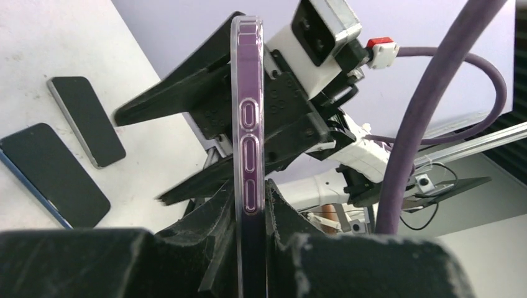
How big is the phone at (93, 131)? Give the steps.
Actual span ≈ 14.5 cm
Endpoints: (64, 77), (111, 163)
Apparent span = √((111 − 64)² + (163 − 77)²) = 98 px
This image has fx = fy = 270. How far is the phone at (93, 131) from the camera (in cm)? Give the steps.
Distance from the camera = focal length × actual span ÷ apparent span = 270 × 14.5 ÷ 98 = 39.9 cm
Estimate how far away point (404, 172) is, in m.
0.097
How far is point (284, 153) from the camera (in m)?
0.195
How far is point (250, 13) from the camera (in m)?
0.654
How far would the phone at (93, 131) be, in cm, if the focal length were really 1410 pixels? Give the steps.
Distance from the camera = focal length × actual span ÷ apparent span = 1410 × 14.5 ÷ 98 = 208.6 cm
